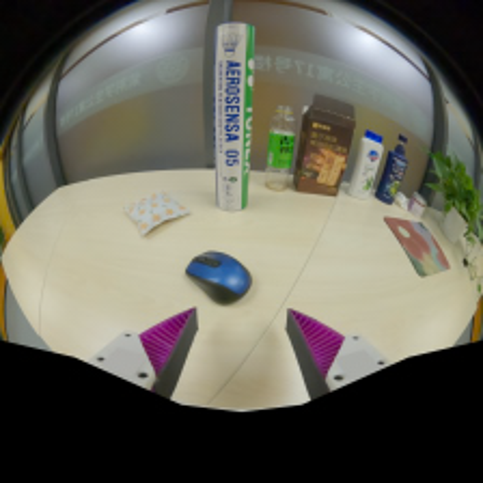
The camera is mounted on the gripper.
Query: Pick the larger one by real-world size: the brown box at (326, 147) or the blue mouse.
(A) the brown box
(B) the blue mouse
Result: A
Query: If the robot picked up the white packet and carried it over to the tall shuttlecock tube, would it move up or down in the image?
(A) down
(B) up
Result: B
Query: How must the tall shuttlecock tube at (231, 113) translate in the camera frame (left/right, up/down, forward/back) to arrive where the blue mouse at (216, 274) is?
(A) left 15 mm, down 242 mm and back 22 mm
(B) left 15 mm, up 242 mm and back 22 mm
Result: A
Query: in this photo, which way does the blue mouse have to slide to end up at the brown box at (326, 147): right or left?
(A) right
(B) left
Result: A
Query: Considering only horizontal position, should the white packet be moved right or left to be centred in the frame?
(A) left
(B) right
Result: B
